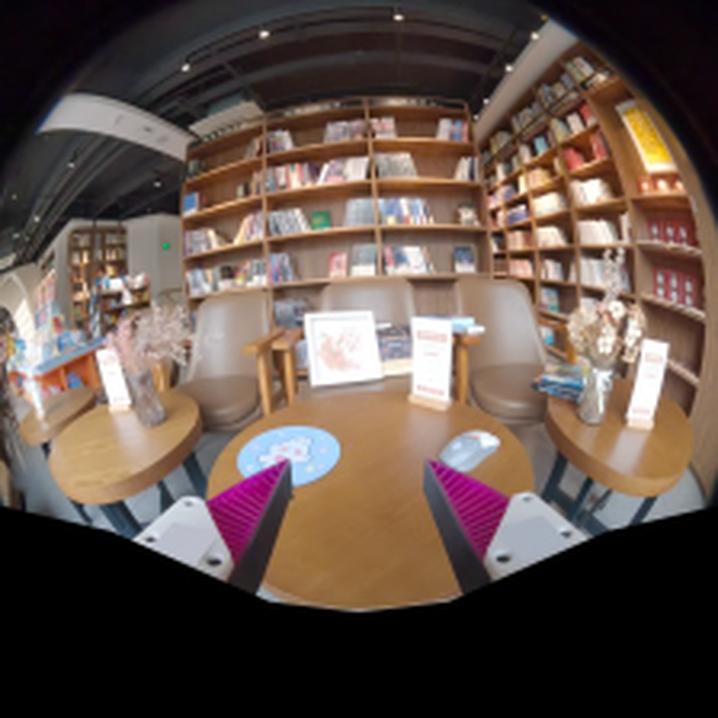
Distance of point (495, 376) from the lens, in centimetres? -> 105.8 cm
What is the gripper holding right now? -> Nothing; it is empty.
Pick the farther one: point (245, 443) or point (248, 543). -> point (245, 443)
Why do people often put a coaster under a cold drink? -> A coaster catches the moisture that forms on the glass and keeps it from marking the table.
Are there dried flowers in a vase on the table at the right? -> Yes, a vase of dried flowers stands on the right-hand table.
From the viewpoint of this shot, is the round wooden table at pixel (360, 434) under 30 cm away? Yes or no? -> no
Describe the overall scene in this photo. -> The photo shows a cozy seating area that looks like a bookshop or library café, with tall wooden shelves full of books along the walls. Round wooden tables and brown chairs fill the space, and dried flowers in vases decorate the side tables. A two-fingered gripper reaches in over the nearest table, which has a mouse, a blue round mat and some upright signs on it.
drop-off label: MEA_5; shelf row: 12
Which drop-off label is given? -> The drop-off label given is MEA_5.
